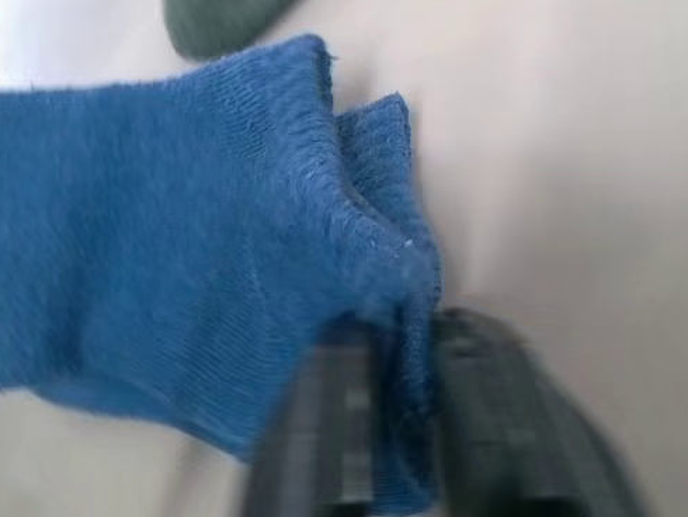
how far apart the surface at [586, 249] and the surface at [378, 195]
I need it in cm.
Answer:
~4.3 cm.
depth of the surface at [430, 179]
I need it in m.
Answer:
~0.129 m.
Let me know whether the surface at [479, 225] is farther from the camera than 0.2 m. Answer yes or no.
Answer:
No.
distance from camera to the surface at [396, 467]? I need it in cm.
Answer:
~8.3 cm.
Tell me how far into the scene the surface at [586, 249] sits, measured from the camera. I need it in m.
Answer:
~0.108 m.
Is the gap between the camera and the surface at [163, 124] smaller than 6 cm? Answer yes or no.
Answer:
No.
